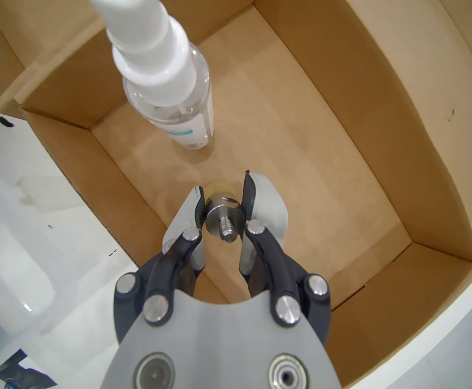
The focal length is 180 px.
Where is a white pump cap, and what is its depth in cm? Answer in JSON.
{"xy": [151, 49], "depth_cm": 4.9}
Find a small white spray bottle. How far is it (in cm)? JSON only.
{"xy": [166, 74], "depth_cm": 5.9}
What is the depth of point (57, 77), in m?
0.107
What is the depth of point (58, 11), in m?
0.154
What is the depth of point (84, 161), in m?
0.131
